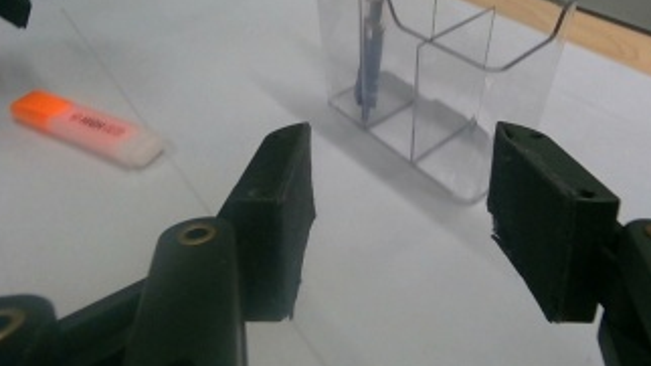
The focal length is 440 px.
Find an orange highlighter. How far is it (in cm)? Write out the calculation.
Location: (85, 130)
Edge pixels: (79, 146), (94, 109)
Size in pixels = √((94 − 79)² + (146 − 109)²) = 40 px
Physical size ≈ 2.5 cm
Depth = focal length × physical size / size in pixels = 440 × 2.5 / 40 = 27.5 cm
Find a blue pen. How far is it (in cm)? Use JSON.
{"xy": [375, 3], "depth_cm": 21.6}
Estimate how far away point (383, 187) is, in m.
0.25
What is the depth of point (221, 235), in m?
0.07
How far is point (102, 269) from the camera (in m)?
0.21
